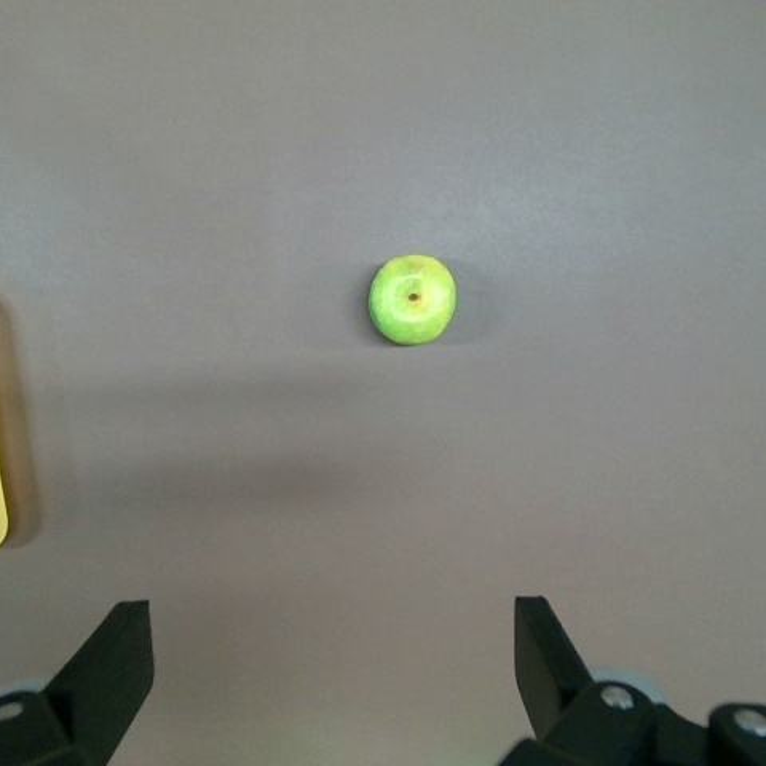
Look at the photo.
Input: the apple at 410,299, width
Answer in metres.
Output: about 0.073 m
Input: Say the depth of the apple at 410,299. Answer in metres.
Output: about 0.520 m
